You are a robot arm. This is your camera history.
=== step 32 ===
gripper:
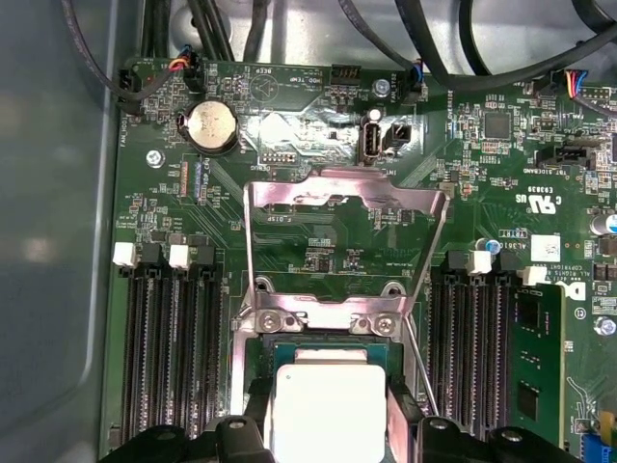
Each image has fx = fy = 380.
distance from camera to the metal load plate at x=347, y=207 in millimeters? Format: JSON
{"answer_mm": 162}

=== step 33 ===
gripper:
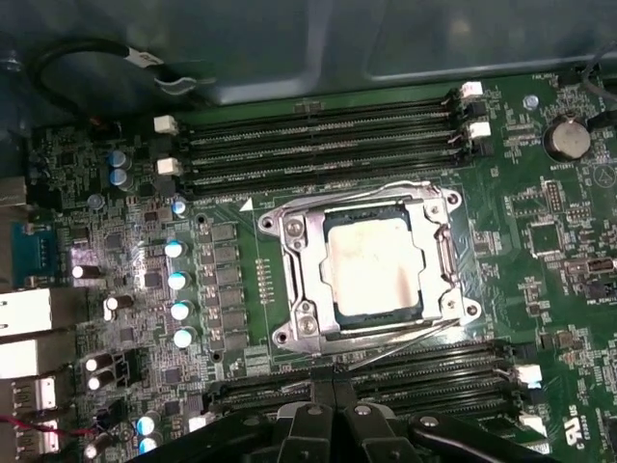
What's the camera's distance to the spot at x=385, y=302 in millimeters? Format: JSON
{"answer_mm": 180}

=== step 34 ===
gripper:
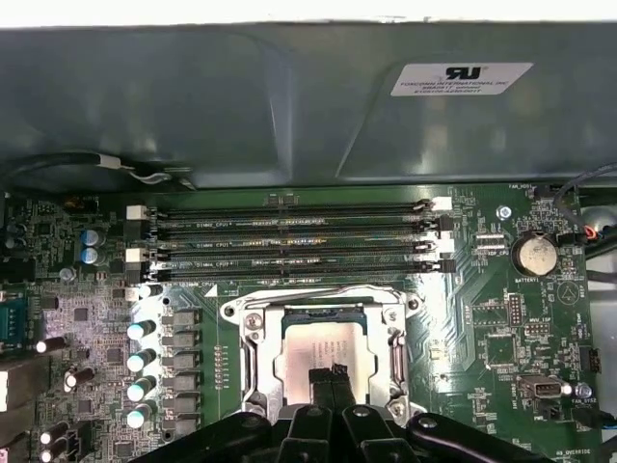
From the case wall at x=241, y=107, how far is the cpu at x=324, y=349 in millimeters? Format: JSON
{"answer_mm": 123}

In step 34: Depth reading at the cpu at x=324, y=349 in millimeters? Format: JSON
{"answer_mm": 187}

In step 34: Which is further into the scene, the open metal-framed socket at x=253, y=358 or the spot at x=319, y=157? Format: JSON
{"answer": "open metal-framed socket at x=253, y=358"}

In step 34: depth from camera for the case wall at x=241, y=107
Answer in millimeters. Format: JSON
{"answer_mm": 111}

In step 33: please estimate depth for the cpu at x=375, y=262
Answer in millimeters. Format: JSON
{"answer_mm": 181}

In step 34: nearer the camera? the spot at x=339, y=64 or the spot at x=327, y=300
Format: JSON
{"answer": "spot at x=339, y=64"}

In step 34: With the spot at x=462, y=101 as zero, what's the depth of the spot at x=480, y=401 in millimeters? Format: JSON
{"answer_mm": 88}

